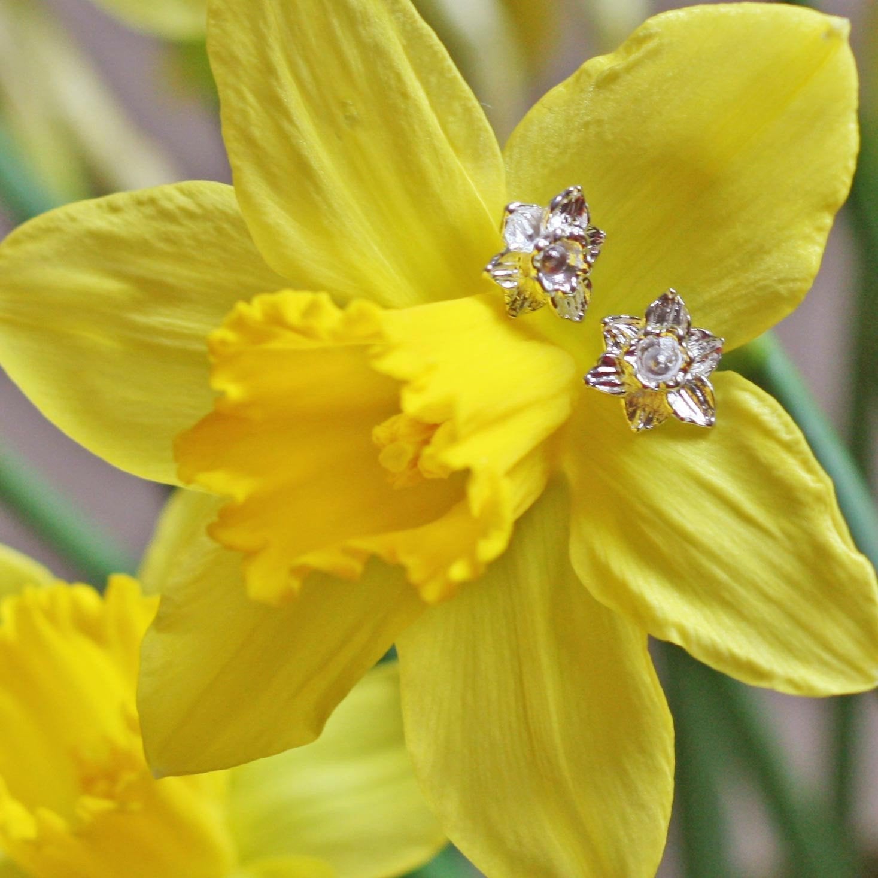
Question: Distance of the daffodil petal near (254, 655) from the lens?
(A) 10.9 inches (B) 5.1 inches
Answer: B

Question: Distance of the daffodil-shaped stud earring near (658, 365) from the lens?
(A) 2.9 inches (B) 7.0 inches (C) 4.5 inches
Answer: C

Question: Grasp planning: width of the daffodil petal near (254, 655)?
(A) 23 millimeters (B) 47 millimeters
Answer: A

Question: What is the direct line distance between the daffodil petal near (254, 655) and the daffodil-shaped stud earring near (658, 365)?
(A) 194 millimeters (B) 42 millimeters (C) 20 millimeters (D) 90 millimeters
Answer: B

